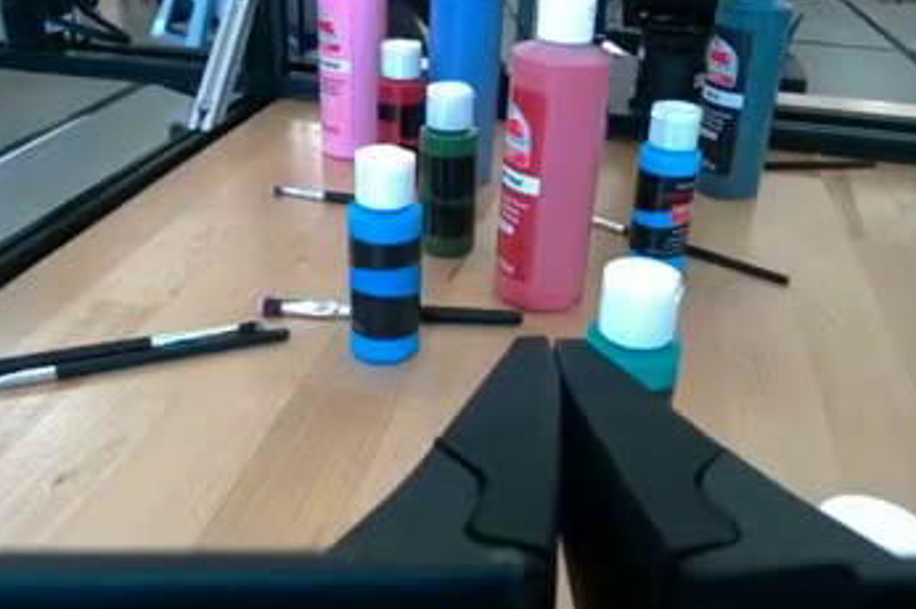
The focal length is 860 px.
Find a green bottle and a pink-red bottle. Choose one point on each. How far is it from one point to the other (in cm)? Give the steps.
Green bottle: at (448, 104), depth ≈ 48.3 cm
Pink-red bottle: at (562, 67), depth ≈ 40.2 cm
Offset across the image ≈ 5.6 cm
Depth offset = 48.3 − 40.2 = 8.1 cm
Straight-line distance = √(offset across the image² + depth offset²) = √(5.6² + 8.1²) = 9.8 cm
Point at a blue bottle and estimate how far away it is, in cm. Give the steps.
Pixel: (385, 213)
Edge pixels: (386, 146), (386, 364)
Size in pixels = 364 − 146 = 218 px
True size ≈ 10.3 cm
Depth = focal length × true size ÷ size in pixels = 860 × 10.3 ÷ 218 = 40.6 cm
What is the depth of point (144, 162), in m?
0.620
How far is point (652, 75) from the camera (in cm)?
71.8
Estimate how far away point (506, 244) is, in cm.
45.4
